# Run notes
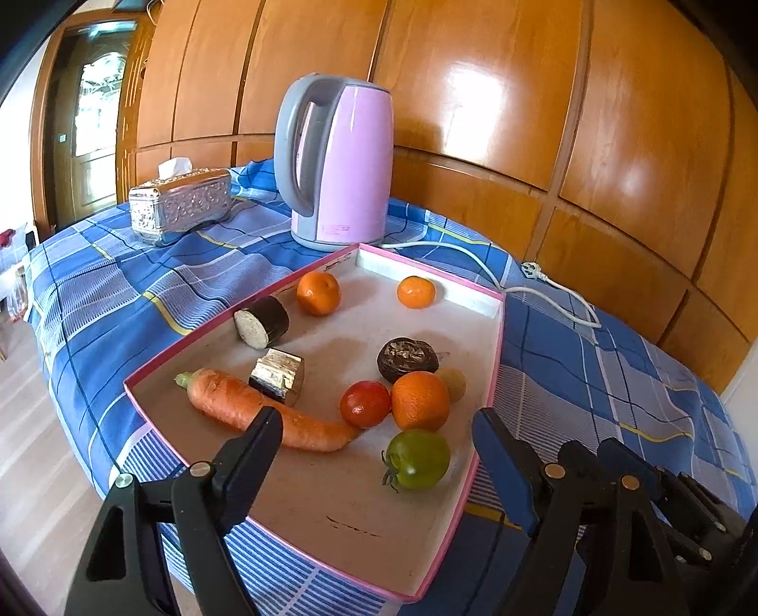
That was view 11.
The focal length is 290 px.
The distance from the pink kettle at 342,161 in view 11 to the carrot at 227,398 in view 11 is 308 millimeters.
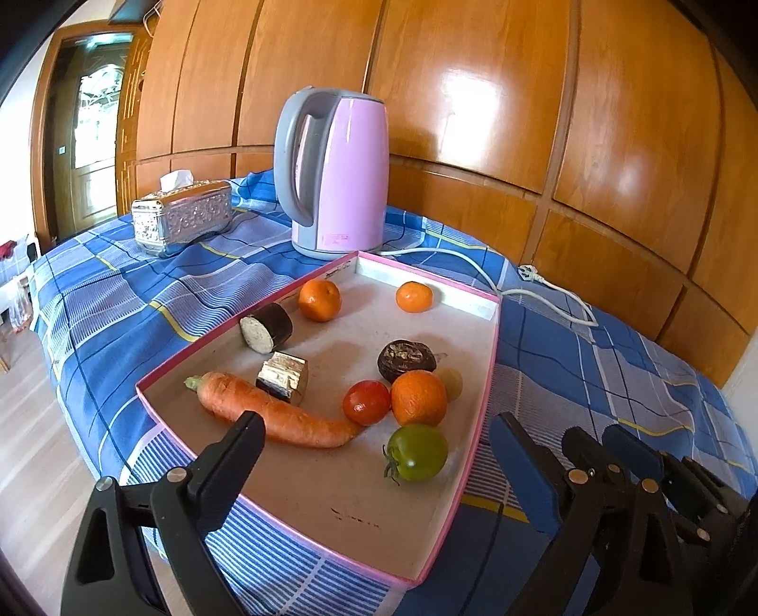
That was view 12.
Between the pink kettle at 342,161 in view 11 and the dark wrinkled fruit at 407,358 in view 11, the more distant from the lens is the pink kettle.
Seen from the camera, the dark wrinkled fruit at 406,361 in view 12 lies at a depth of 209 millimeters.
